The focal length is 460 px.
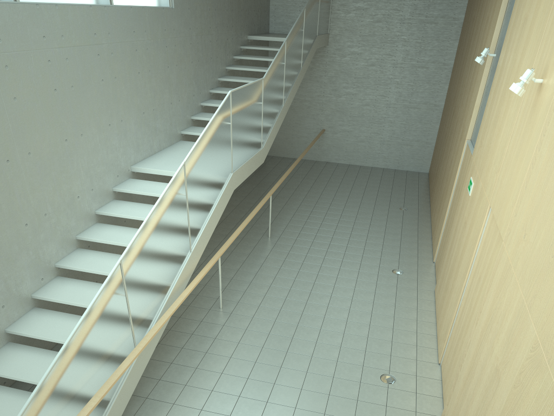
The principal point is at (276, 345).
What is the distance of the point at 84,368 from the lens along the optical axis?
3.77m

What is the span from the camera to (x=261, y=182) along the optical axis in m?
11.5

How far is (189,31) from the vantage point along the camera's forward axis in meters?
7.70

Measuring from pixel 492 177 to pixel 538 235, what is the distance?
198 cm

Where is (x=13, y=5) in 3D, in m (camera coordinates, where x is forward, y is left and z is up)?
(4.29, 2.46, 3.17)

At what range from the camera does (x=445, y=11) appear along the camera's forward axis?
10.7 m

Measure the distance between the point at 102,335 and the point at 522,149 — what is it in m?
3.81

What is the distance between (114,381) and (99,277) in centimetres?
294

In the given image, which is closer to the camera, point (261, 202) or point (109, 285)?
point (109, 285)

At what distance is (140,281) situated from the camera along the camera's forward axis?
4.42 metres

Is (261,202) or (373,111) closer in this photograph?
(261,202)

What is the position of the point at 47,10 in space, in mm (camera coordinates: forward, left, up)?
(4693, 2345, 3419)

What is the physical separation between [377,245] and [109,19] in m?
5.41

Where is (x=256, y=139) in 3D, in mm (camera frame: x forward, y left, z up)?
(7255, 320, 3252)

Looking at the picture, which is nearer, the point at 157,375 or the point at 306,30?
the point at 157,375

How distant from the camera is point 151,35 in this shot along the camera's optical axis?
662cm

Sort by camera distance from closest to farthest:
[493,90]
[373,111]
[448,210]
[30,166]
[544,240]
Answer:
[544,240] < [30,166] < [493,90] < [448,210] < [373,111]

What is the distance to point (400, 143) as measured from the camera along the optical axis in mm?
12562

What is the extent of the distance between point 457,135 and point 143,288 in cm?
642

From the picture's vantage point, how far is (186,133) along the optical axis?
803 centimetres

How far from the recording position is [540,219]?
3003 millimetres

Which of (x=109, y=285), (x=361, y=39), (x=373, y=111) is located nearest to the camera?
(x=109, y=285)

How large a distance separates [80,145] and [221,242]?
3253 mm
